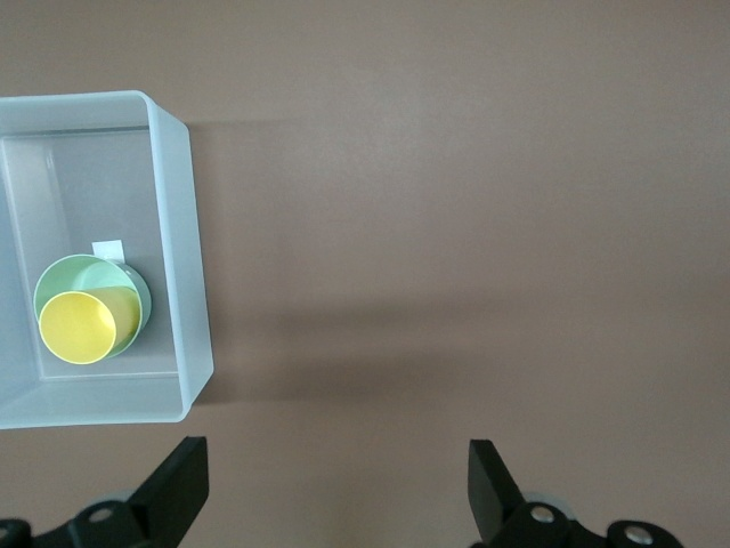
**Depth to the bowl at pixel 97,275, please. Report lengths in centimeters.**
52.9 centimeters

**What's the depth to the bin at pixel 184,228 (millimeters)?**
468 millimeters

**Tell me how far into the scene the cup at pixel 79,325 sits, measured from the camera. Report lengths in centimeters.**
44.4 centimeters

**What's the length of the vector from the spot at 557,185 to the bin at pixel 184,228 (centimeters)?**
41.8 centimeters

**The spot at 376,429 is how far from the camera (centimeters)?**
55.7 centimeters

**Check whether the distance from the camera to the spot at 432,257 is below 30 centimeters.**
nope

